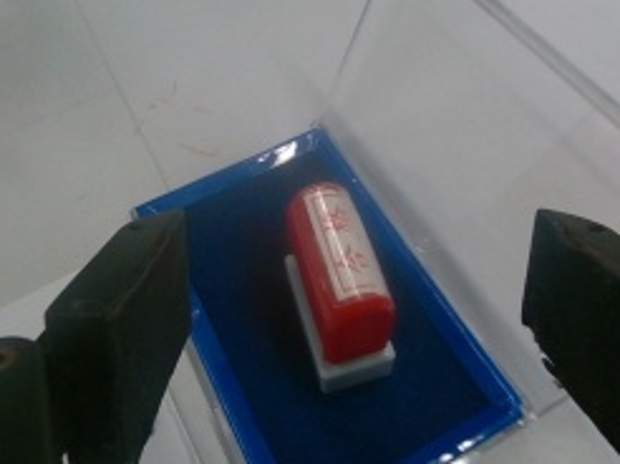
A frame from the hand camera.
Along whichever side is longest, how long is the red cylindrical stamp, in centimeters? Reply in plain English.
Around 5.1 centimeters, longest side.
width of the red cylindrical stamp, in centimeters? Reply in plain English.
2.0 centimeters, roughly.
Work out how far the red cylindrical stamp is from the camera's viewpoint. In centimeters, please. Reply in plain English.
Roughly 14.1 centimeters.
